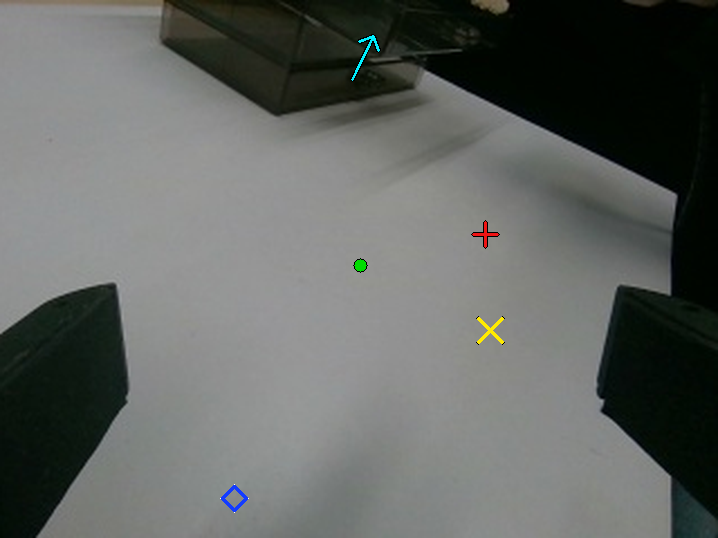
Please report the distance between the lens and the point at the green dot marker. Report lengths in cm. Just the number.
25.0

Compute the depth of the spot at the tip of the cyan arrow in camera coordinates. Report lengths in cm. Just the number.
29.7

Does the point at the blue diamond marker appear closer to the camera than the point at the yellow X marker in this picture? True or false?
true

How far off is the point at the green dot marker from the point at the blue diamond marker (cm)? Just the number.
13.5

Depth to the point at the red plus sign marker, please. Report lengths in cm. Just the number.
32.4

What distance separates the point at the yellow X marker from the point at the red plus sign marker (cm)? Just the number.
9.5

